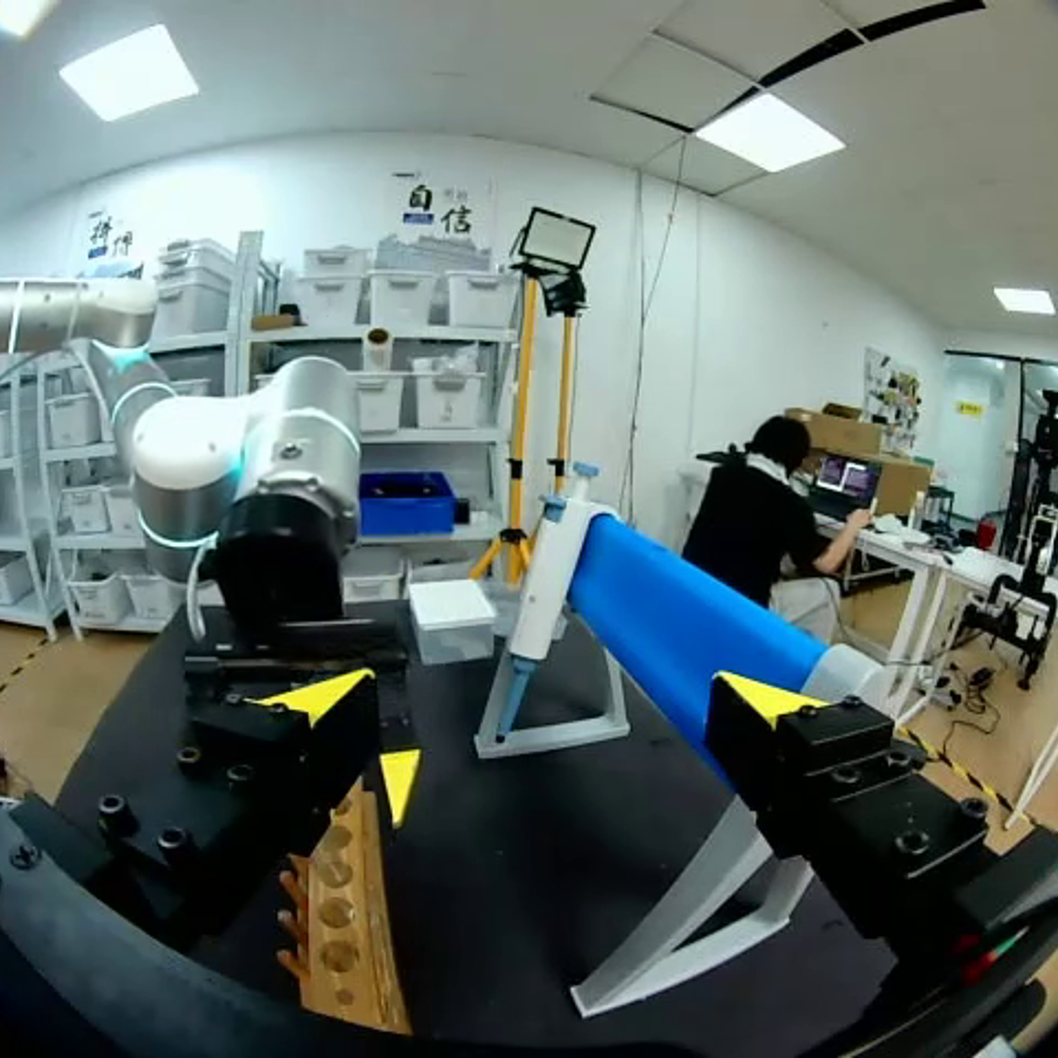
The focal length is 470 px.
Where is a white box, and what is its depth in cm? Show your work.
Position in the image: (452, 616)
Opposite edges: (414, 626), (495, 615)
Size in pixels = √((495 − 414)² + (626 − 615)²) = 82 px
Real size ≈ 10.6 cm
Depth = focal length × real size / size in pixels = 470 × 10.6 / 82 = 60.8 cm
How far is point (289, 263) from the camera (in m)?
1.834
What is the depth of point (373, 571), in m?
2.012
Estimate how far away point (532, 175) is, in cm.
210.5
